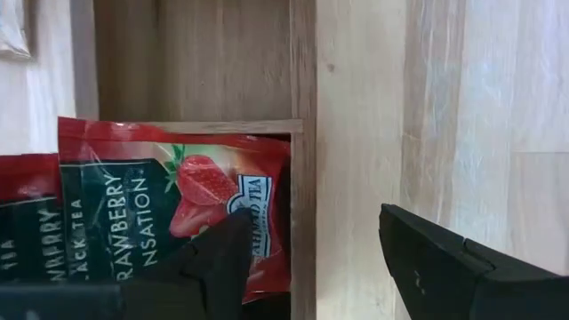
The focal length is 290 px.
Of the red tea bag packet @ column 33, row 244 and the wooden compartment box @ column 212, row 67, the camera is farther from the wooden compartment box.
